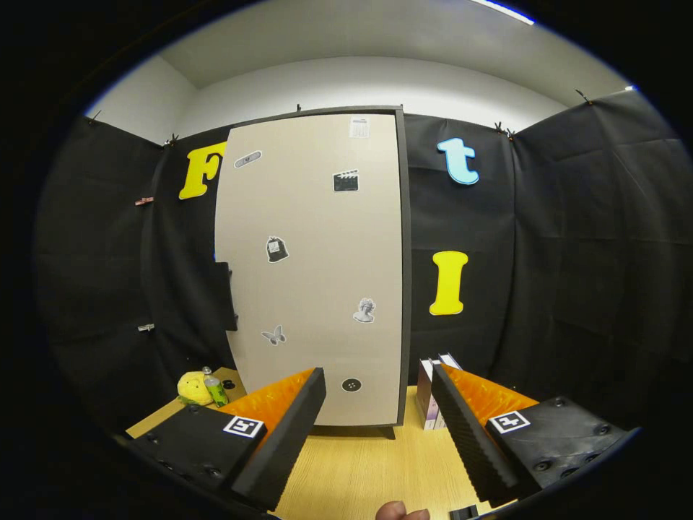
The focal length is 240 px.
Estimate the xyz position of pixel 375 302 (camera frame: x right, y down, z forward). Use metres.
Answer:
(0.052, 0.088, 0.421)

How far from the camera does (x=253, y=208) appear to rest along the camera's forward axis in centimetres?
43.5

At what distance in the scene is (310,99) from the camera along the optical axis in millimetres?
943

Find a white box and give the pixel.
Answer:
[426,393]

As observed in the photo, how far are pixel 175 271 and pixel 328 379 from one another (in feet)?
3.133

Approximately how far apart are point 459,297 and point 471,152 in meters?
0.759

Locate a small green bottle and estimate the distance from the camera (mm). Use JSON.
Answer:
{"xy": [216, 390], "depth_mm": 565}

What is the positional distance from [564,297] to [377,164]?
34.37 inches

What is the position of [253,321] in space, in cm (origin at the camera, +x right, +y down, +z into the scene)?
(-19.7, 14.4, 45.3)

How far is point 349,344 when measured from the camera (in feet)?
1.418

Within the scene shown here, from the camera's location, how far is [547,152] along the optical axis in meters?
0.614

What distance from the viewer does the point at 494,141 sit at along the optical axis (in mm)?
856

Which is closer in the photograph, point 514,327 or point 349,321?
point 349,321

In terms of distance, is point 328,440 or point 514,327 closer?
point 328,440

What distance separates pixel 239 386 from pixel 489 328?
1.111m

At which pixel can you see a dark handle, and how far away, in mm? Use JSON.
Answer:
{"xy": [227, 295], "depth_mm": 423}

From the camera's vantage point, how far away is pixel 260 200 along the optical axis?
17.00 inches

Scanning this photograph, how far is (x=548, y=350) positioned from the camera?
2.080 feet

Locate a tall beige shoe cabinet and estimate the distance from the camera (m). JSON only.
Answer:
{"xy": [313, 267], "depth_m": 0.429}

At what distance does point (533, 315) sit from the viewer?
76.3 centimetres

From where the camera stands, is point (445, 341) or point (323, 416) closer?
point (323, 416)
